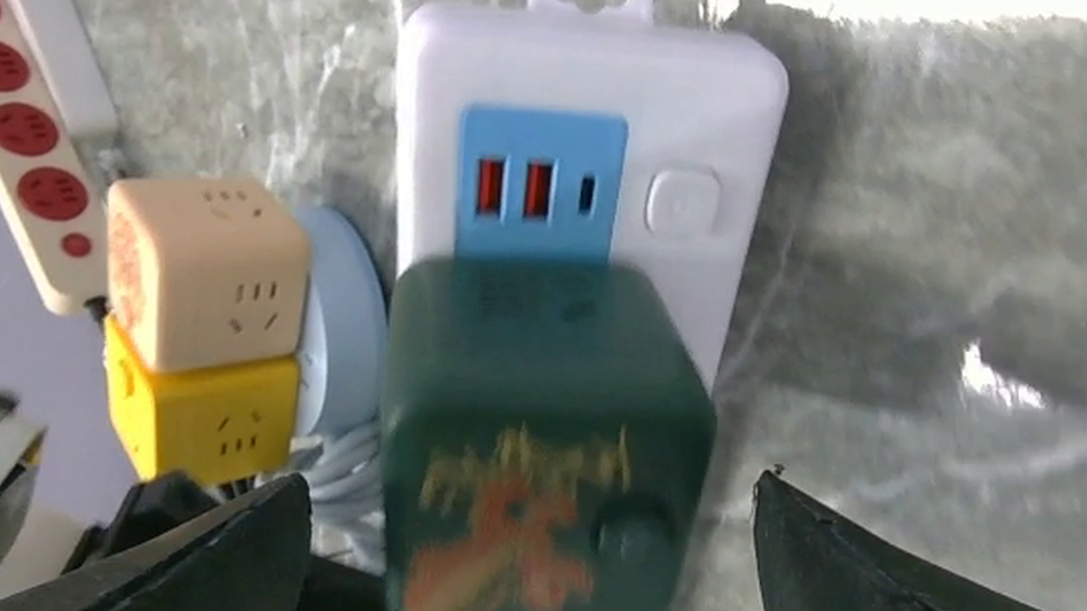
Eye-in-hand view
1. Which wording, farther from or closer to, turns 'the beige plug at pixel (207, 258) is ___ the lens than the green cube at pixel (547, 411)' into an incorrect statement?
closer to
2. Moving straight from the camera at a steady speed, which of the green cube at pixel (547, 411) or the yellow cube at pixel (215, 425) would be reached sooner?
the green cube
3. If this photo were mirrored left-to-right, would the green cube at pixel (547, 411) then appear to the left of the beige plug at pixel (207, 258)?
yes
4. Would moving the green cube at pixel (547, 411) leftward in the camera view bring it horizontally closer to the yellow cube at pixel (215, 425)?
yes
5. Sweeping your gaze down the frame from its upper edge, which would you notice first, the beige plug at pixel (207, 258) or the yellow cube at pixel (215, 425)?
the beige plug
